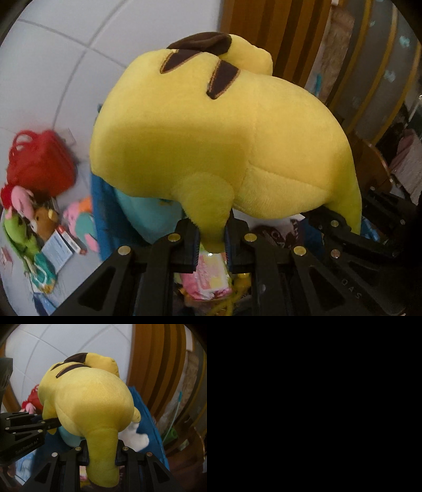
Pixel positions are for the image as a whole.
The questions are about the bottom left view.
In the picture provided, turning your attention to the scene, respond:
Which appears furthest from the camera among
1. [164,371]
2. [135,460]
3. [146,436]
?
[164,371]

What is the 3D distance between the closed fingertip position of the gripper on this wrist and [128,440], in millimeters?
176

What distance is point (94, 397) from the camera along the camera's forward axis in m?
0.076

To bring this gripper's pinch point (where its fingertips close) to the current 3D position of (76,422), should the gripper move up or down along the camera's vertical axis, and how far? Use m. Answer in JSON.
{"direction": "up", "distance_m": 0.025}

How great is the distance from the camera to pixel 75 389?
0.080 meters

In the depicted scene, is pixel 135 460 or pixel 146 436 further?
pixel 146 436

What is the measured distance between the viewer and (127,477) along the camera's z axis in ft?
0.148

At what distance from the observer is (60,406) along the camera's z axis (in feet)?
0.297

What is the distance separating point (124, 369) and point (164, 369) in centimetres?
31.8

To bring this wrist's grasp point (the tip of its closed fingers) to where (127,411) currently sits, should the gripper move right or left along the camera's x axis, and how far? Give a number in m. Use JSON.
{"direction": "right", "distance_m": 0.028}

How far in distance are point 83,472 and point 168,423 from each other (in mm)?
1091

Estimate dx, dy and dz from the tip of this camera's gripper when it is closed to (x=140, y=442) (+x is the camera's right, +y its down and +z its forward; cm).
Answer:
(13.3, 6.8, 11.1)

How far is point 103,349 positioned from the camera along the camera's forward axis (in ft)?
1.446

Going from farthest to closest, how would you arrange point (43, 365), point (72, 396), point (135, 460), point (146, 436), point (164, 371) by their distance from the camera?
point (43, 365)
point (164, 371)
point (146, 436)
point (72, 396)
point (135, 460)

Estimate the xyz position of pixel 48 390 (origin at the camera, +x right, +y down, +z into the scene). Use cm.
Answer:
(-8.8, -3.6, 10.7)

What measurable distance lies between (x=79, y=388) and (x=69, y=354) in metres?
0.598

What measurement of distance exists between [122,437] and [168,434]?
963mm

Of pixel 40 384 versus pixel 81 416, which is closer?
pixel 81 416

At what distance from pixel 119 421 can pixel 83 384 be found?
0.055 meters

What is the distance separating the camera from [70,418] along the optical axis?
3.34 inches

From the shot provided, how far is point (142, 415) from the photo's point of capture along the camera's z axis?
1.037 ft

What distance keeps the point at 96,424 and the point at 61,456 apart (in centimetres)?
5.3

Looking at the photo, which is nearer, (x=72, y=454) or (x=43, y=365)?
(x=72, y=454)

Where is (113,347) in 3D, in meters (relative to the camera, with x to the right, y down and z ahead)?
(0.080, -0.463, 0.424)

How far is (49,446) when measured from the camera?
0.218 m

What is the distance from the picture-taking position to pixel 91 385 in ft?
0.254

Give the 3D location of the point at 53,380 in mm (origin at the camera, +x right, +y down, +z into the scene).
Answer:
(-76, -50, 103)
